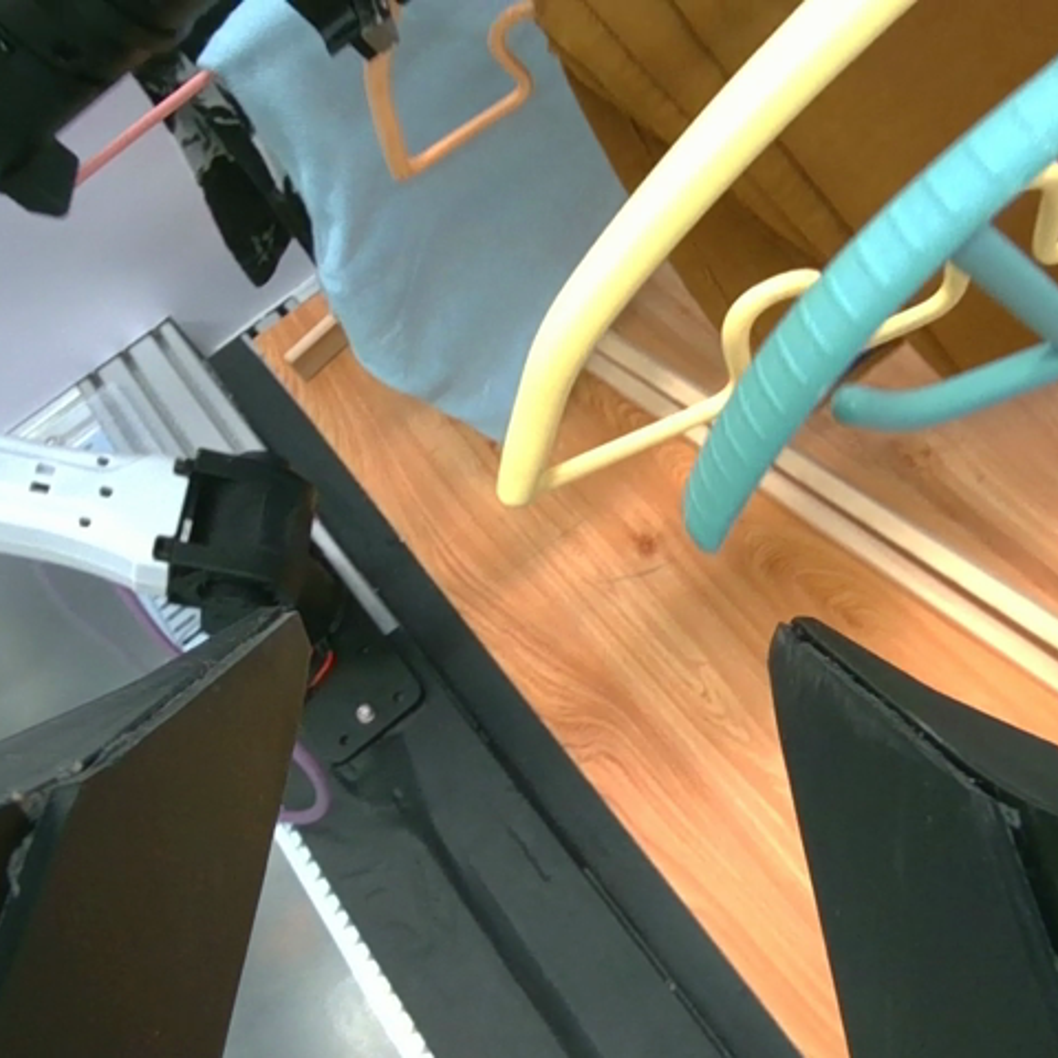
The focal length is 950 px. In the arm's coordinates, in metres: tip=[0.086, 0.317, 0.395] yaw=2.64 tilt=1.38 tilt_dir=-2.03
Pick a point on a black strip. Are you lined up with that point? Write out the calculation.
Black strip: pixel (655, 920)
Where the gripper would land if lowered straight down: (708, 912)
Gap right in the picture ≈ -0.027 m
Gap up in the picture ≈ -0.003 m
Picture right, in the arm's axes = (cos(yaw), sin(yaw)) = (cos(2.64), sin(2.64)) = (-0.877, 0.481)
Picture up, in the arm's axes = (-sin(yaw), cos(yaw)) = (-0.481, -0.877)
Move = gap right · picture right + gap up · picture up = -0.027 · (-0.877, 0.481) + (-0.003) · (-0.481, -0.877) = (0.025, -0.010) m
Goal = tip + move = (0.086, 0.317) + (0.025, -0.010) = (0.111, 0.307) m
Distance to move = √(0.025² + (-0.010)²) = 0.027 m
Lined up (within 0.02 m)? 0.027 ≥ 0.02, so no
